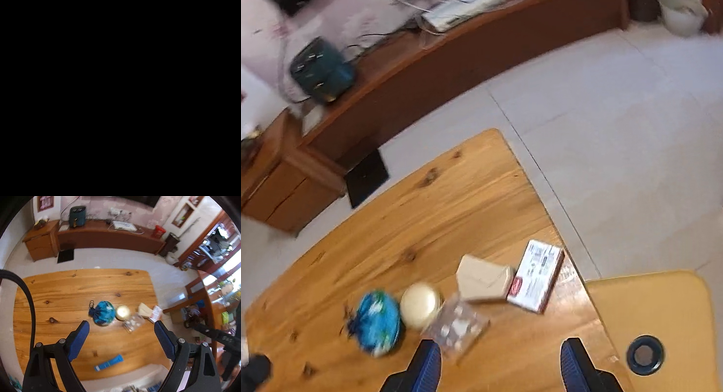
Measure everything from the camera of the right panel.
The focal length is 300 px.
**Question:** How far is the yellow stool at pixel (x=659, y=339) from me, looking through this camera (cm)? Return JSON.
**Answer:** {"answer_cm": 38.6}

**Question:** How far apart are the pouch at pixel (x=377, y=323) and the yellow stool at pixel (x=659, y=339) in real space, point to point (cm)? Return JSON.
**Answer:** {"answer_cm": 42.7}

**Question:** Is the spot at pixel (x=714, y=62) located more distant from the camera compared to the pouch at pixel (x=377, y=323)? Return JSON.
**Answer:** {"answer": true}

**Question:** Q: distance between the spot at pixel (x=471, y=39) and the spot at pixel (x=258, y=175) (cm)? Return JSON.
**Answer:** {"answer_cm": 110.1}

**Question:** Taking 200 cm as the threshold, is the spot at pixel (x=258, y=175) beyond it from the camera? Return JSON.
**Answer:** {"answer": false}

